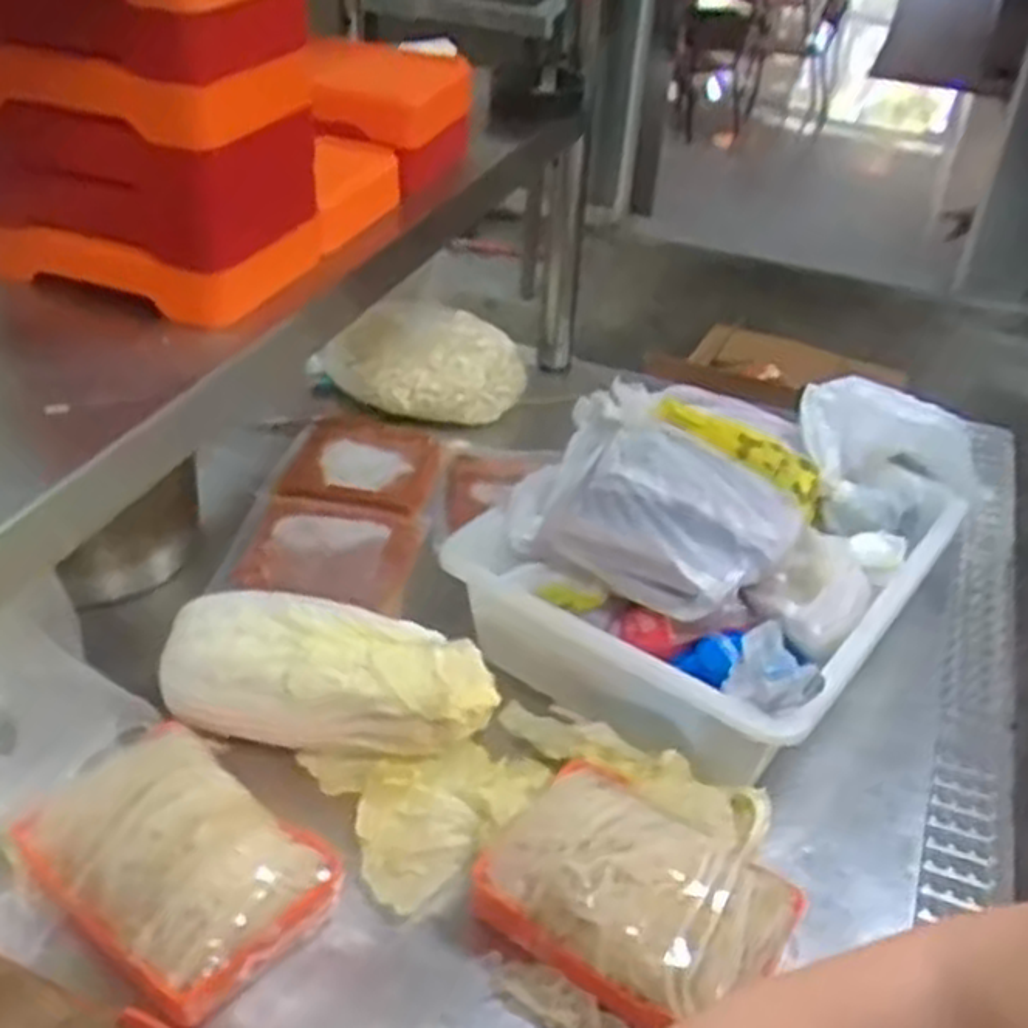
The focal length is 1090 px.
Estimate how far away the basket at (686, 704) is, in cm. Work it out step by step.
Edge pixels: (437, 553), (952, 538)
Actual span ≈ 39.0 cm
Apparent span = √((952 - 437)² + (553 - 538)²) = 515 px
Distance from the camera = focal length × actual span / apparent span = 1090 × 39.0 / 515 = 82.5 cm
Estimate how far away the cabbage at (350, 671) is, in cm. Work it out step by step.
Edge pixels: (165, 641), (496, 708)
Actual span ≈ 22.5 cm
Apparent span = √((496 - 165)² + (708 - 641)²) = 338 px
Distance from the camera = focal length × actual span / apparent span = 1090 × 22.5 / 338 = 72.6 cm
